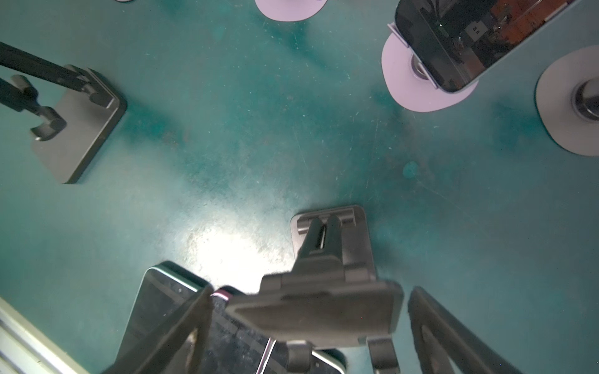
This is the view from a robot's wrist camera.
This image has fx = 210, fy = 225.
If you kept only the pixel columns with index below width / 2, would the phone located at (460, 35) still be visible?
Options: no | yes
no
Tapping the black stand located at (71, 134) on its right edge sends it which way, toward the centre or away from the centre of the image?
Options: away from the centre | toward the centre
away from the centre
